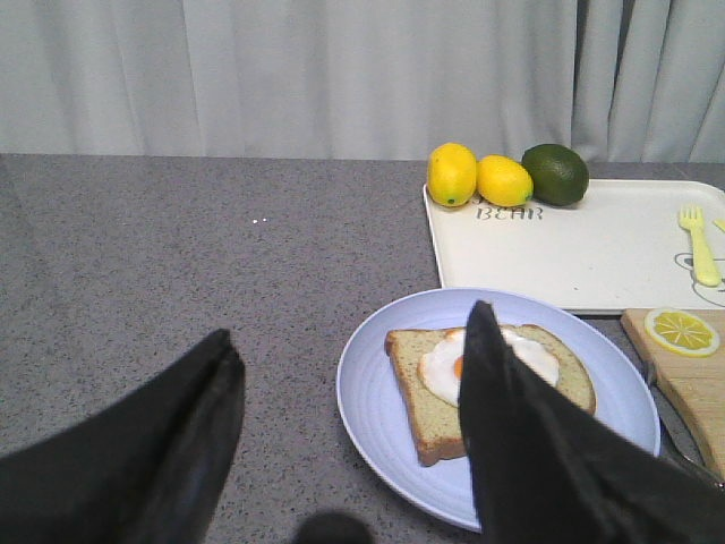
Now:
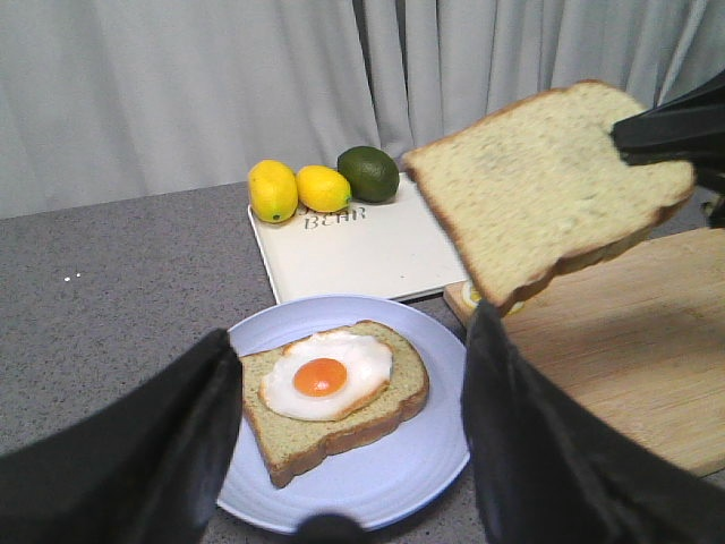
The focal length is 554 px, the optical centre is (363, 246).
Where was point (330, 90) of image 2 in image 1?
[530, 81]
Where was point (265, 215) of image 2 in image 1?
[440, 197]
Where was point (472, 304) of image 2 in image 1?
[656, 336]
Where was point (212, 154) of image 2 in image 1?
[398, 129]
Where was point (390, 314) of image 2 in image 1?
[559, 325]
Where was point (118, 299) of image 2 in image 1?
[295, 249]
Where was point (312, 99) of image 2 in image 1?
[508, 88]
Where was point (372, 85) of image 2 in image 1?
[576, 82]
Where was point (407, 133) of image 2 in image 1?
[603, 138]
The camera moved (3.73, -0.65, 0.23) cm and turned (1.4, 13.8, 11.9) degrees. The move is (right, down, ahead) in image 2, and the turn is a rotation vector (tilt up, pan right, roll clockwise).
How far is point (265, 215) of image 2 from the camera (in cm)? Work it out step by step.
Match in image 1: (440, 197)
Lens distortion: small
With the camera's turn undone = (440, 197) rotated by (-1.4, -13.8, -11.9) degrees = (296, 210)
Disparity in x = 296 - 265 = 31 px
Pixels from centre = 296 - 363 = -67 px
Depth = (focal length × move right - pixels from centre × move ahead) / disparity = (554 × 3.73 - (-67) × 0.23) / 31 = (2066.42 - (-15.41)) / 31 = 2081.83 / 31 = 67.2 cm
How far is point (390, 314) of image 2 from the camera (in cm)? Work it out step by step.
Match in image 1: (559, 325)
Lens distortion: small
With the camera's turn undone = (559, 325) rotated by (-1.4, -13.8, -11.9) degrees = (432, 307)
Disparity in x = 432 - 390 = 42 px
Pixels from centre = 432 - 363 = 69 px
Depth = (focal length × move right - pixels from centre × move ahead) / disparity = (554 × 3.73 - 69 × 0.23) / 42 = (2066.42 - 15.87) / 42 = 2050.55 / 42 = 48.8 cm
